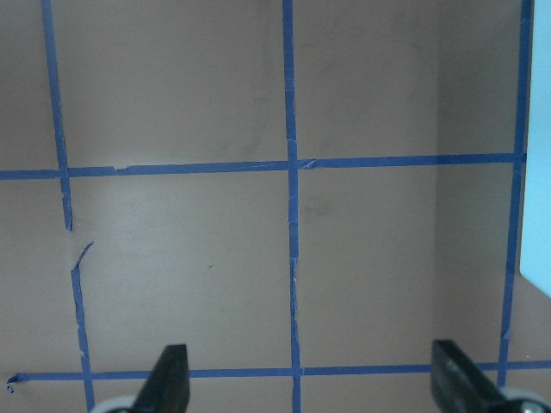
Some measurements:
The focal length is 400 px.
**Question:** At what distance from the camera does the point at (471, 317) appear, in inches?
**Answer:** around 17.7 inches

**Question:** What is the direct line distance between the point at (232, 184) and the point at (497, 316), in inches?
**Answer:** around 13.1 inches

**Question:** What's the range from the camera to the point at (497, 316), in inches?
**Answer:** around 17.7 inches

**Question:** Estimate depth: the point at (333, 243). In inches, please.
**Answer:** around 17.2 inches

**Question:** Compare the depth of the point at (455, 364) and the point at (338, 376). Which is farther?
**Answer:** the point at (338, 376)

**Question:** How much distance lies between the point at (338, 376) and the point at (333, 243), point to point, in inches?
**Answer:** around 6.3 inches

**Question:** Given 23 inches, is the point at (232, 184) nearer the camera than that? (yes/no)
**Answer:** yes

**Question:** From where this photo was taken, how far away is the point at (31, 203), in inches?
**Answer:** around 17.1 inches

